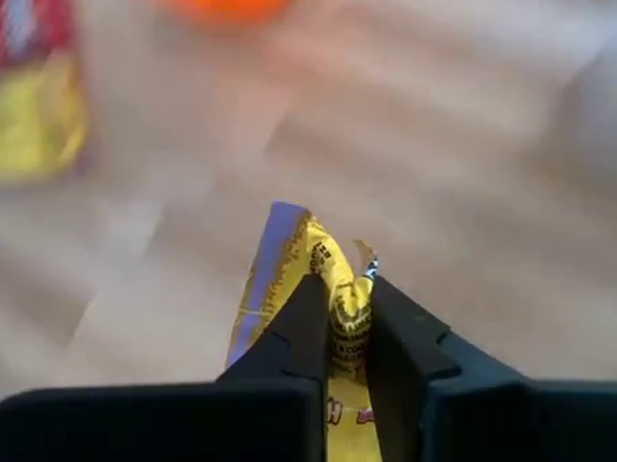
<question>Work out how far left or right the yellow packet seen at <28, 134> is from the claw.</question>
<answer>Centering the tool tip on the yellow packet seen at <28, 134> calls for a sideways translation of 204 mm left.</answer>
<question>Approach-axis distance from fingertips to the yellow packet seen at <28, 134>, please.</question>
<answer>Along where the gripper points, the separation between its tips and the yellow packet seen at <28, 134> is 202 mm.</answer>
